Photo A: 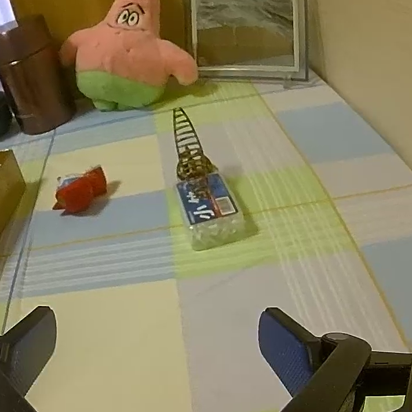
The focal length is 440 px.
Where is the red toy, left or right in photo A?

left

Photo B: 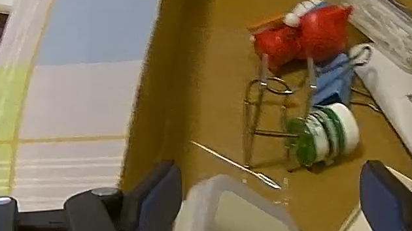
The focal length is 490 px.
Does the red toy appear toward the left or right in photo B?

right

